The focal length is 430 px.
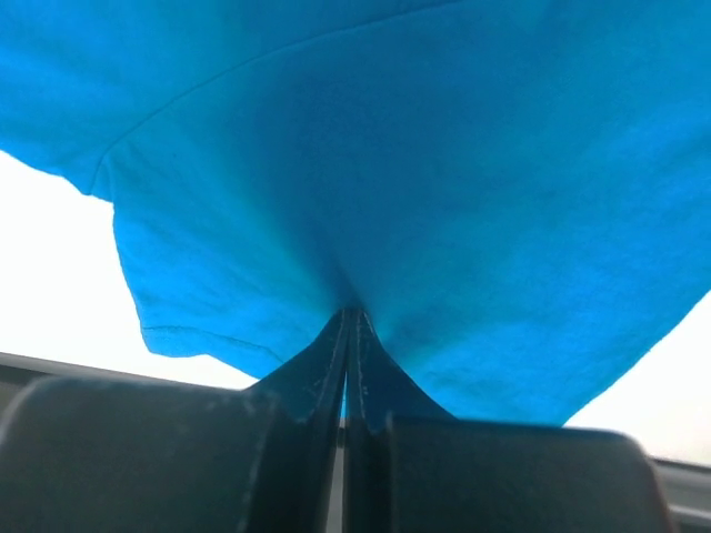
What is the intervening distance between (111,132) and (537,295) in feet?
0.414

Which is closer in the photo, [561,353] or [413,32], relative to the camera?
[413,32]

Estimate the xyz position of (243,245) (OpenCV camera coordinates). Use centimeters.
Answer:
(-3.4, -0.8, 12.9)

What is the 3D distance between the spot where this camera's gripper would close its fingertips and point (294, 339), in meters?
0.021

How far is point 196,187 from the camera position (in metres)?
0.118

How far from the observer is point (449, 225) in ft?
0.385

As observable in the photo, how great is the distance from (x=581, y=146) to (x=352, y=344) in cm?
7.4

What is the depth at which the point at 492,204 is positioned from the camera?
11.2cm

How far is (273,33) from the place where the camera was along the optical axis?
9.2 cm

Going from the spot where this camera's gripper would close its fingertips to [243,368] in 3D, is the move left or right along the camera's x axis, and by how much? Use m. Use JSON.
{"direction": "left", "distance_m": 0.041}

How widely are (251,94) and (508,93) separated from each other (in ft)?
0.190

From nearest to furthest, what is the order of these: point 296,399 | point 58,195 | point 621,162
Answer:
1. point 296,399
2. point 621,162
3. point 58,195

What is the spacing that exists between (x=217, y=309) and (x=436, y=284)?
0.243ft

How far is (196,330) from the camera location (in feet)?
0.500

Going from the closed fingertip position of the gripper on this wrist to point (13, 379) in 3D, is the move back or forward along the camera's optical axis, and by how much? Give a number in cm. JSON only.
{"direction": "forward", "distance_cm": 4.2}

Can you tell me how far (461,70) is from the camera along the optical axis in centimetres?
9.3

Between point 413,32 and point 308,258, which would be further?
point 308,258

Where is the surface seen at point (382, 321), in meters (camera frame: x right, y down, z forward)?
(0.008, 0.015, 0.139)

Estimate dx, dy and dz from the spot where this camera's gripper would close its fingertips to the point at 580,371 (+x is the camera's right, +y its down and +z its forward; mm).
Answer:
(79, 17, 0)

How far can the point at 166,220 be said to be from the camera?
0.125 meters

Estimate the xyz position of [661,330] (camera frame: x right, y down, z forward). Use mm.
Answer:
(96, 18, 135)

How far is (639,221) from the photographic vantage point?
0.112m

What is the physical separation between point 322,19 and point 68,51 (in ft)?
0.194

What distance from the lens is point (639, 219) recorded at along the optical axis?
0.367ft

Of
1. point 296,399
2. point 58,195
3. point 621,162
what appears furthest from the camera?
point 58,195

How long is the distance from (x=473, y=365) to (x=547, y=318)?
0.031 metres
